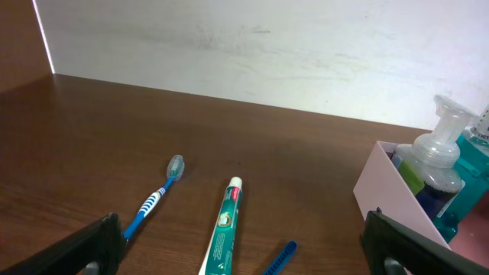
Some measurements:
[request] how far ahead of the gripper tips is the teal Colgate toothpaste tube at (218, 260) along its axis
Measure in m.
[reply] 0.096 metres forward.
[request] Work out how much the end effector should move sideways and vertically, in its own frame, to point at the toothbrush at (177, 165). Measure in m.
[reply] Aligning the claw with the toothbrush at (177, 165) in gripper coordinates takes 0.096 metres to the left and 0.117 metres down.
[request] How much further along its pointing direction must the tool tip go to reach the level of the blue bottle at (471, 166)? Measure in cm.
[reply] Still 14.7 centimetres.
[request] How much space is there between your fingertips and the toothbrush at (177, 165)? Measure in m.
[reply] Estimated at 0.274 metres.
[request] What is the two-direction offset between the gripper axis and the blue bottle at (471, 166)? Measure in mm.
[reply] It's 236 millimetres to the right and 68 millimetres down in the gripper's frame.
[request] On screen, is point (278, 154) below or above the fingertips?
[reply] Point (278, 154) appears above the fingertips in the photo.
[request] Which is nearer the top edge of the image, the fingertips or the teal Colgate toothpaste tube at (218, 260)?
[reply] The fingertips are nearer the top of the image than the teal Colgate toothpaste tube at (218, 260).
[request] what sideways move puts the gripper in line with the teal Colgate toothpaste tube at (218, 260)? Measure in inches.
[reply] Close to 1.0 inches to the left.
